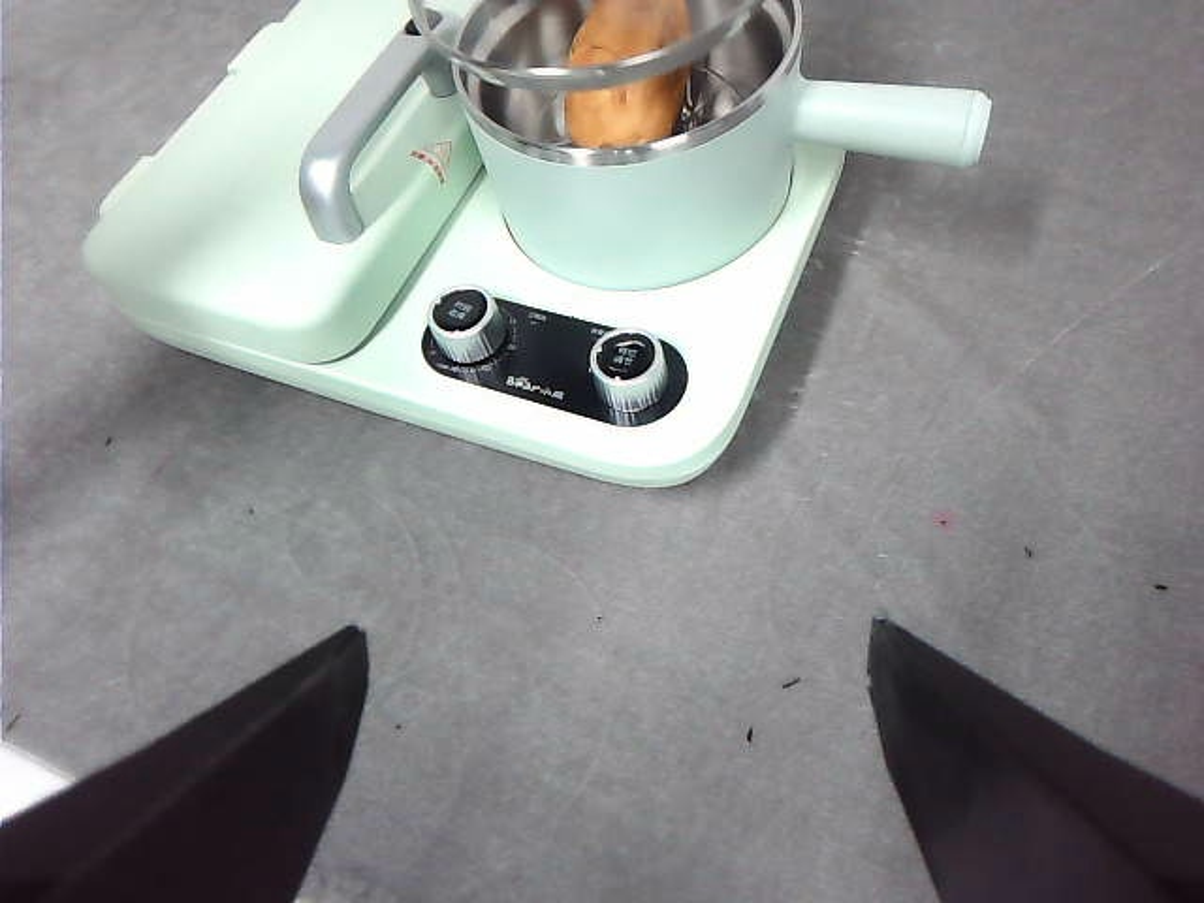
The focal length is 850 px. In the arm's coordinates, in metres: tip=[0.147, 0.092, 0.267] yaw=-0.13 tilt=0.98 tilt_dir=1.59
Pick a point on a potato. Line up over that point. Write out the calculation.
Potato: at (621, 46)
Where the gripper would land: (748, 885)
Offset right in the image ~ -0.021 m
Offset up in the image ~ 0.318 m
Image right, in the arm's axes = (cos(yaw), sin(yaw)) = (cos(-0.13), sin(-0.13)) = (0.992, -0.130)
Image up, in the arm's axes = (-sin(yaw), cos(yaw)) = (0.130, 0.992)
Move = offset right * image right + offset up * image up = -0.021 * (0.992, -0.130) + 0.318 * (0.130, 0.992) = (0.021, 0.318) m
New position = tip + move = (0.147, 0.092) + (0.021, 0.318) = (0.168, 0.410) m
Distance to move = sqrt(0.021**2 + 0.318**2) = 0.319 m
Already lined up (within 0.02 m)? 0.319 >= 0.02, so no
